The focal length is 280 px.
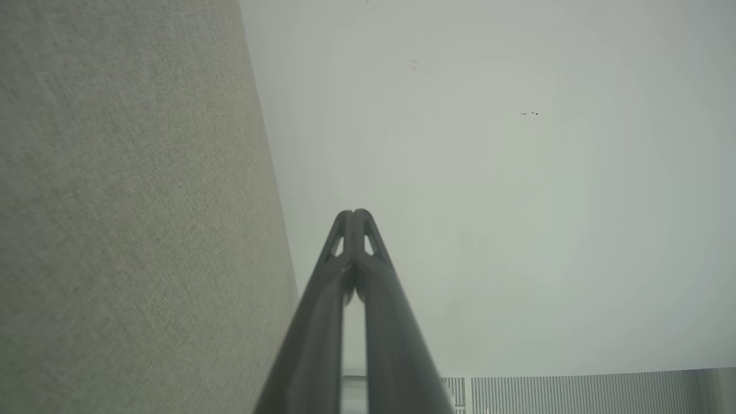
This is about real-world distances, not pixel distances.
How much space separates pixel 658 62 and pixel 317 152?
0.73m

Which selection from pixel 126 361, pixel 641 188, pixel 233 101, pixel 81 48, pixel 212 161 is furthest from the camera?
pixel 641 188

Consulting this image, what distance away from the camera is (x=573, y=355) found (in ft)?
3.31

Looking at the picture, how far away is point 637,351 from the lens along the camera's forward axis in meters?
1.01

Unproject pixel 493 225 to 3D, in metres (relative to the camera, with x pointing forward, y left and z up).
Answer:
(0.762, -0.351, -0.075)

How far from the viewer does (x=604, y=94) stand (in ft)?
1.86

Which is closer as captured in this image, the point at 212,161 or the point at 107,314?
the point at 107,314

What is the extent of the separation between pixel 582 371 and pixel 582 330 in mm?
212

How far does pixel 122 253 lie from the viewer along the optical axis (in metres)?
0.16

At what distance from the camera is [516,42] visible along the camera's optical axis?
522mm

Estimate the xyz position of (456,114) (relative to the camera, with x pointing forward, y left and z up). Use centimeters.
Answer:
(59.7, -19.5, 18.0)

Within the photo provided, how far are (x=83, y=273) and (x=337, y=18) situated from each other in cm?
52.2

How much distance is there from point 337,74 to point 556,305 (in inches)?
39.68

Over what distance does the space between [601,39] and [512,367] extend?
3.611 ft

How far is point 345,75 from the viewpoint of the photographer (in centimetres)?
55.2

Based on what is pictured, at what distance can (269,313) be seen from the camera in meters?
0.38

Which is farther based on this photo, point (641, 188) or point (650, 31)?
point (641, 188)

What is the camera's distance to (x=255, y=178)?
1.117 feet

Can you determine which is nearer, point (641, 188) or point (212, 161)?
point (212, 161)

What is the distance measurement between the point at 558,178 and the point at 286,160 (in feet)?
2.17

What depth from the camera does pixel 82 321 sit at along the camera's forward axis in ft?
0.44

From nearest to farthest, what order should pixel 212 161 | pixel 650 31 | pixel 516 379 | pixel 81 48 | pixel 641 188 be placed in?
pixel 81 48 < pixel 212 161 < pixel 650 31 < pixel 641 188 < pixel 516 379

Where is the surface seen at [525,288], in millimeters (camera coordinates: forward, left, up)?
(900, -524, -296)
